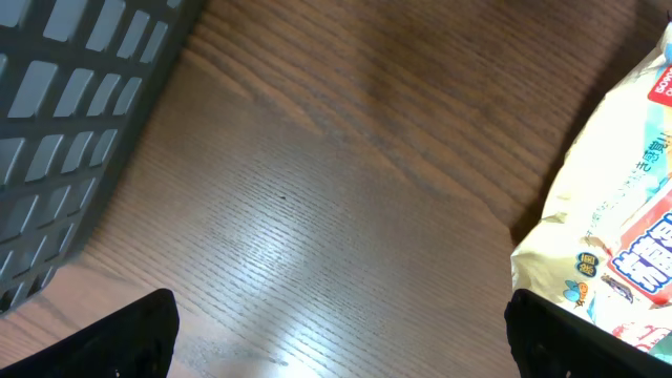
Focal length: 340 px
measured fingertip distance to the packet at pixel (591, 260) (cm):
20.6
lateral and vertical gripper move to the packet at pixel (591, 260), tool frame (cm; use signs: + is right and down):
(16.5, 6.6)
